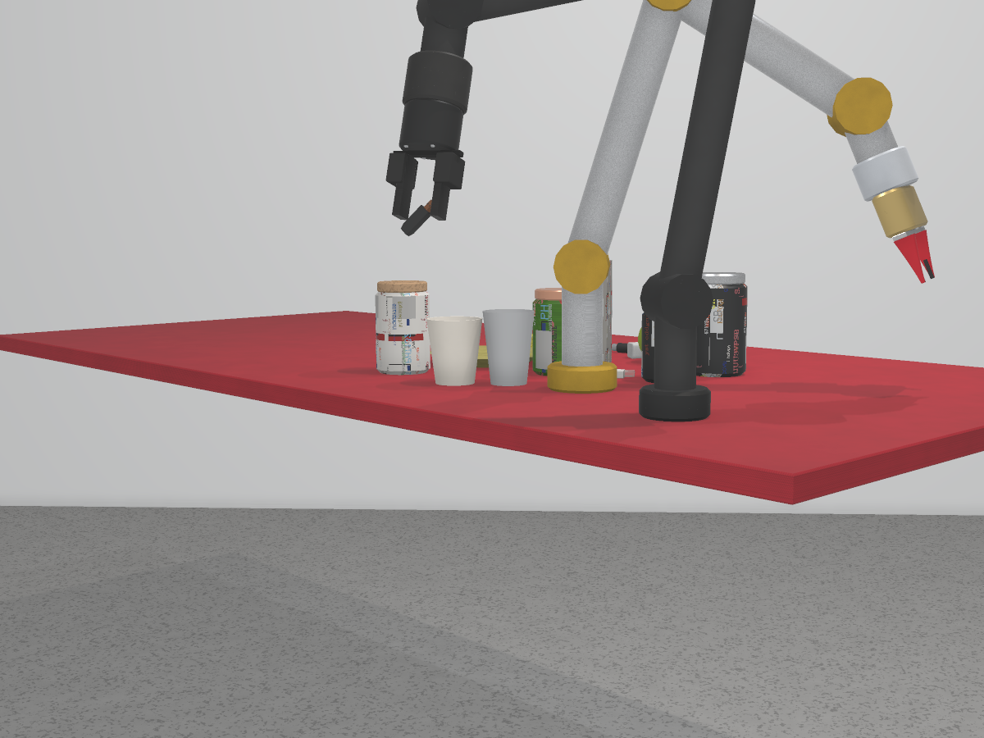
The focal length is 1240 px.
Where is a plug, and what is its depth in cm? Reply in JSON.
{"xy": [416, 219], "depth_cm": 139.3}
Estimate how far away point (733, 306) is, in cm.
183.5
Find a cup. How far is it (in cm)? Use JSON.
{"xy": [454, 348], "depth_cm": 176.3}
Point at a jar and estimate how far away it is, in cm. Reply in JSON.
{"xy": [723, 327], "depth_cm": 183.6}
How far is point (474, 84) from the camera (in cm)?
426.9
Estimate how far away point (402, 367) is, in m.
1.892
